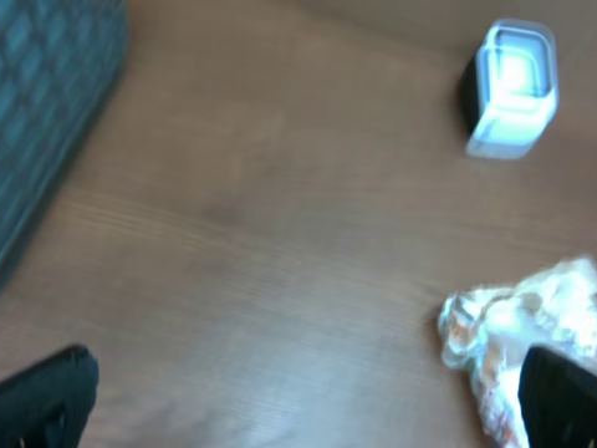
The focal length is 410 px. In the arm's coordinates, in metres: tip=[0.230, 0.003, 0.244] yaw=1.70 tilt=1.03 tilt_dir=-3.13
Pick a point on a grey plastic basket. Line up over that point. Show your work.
Grey plastic basket: pixel (11, 61)
Going straight down, the gripper lands at: (230, 442)
Error right in the picture ≈ -0.166 m
Error up in the picture ≈ 0.195 m
Picture right, in the arm's axes = (cos(yaw), sin(yaw)) = (cos(1.70), sin(1.70)) = (-0.129, 0.992)
Picture up, in the arm's axes = (-sin(yaw), cos(yaw)) = (-0.992, -0.129)
Move = error right × picture right + error up × picture up = -0.166 × (-0.129, 0.992) + 0.195 × (-0.992, -0.129) = (-0.172, -0.190) m
Goal = tip + move = (0.230, 0.003) + (-0.172, -0.190) = (0.058, -0.187) m
Distance to move = √((-0.172)² + (-0.190)²) = 0.256 m
Lined up before moving (within 0.02 m)? 0.256 ≥ 0.02, so no
